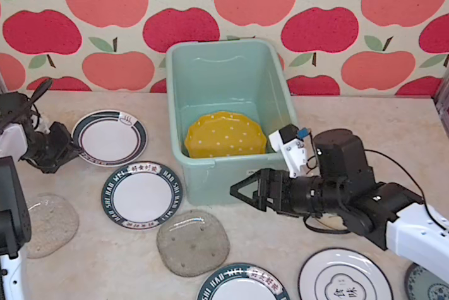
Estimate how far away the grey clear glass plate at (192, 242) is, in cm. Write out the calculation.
Edges: (157, 242), (228, 242)
Actual size ~ 14.9 cm
Size in the image = 228 - 157 = 71 px
Focal length ~ 460 px
Distance from the camera = focal length * actual size / size in the image = 460 * 14.9 / 71 = 96.5 cm
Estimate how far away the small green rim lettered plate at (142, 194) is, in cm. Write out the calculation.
Edges: (101, 194), (182, 194)
Actual size ~ 18.1 cm
Size in the image = 182 - 101 = 81 px
Distance from the camera = focal length * actual size / size in the image = 460 * 18.1 / 81 = 102.8 cm
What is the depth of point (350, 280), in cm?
91.0
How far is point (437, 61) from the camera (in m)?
1.185
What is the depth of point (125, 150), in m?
1.121
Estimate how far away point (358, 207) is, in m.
0.618
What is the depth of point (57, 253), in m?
0.947
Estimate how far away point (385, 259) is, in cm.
94.4
